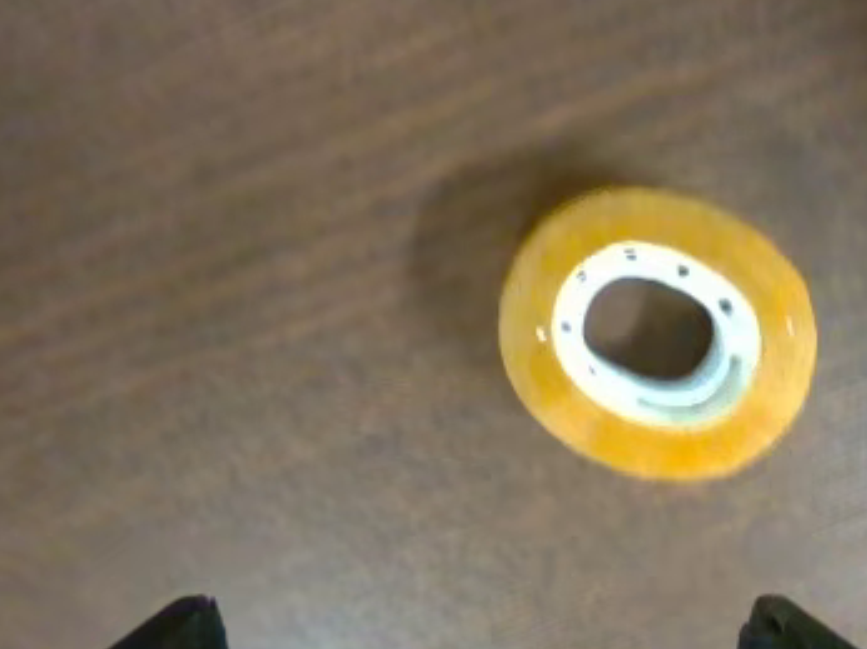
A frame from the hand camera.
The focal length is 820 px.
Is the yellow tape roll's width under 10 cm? yes
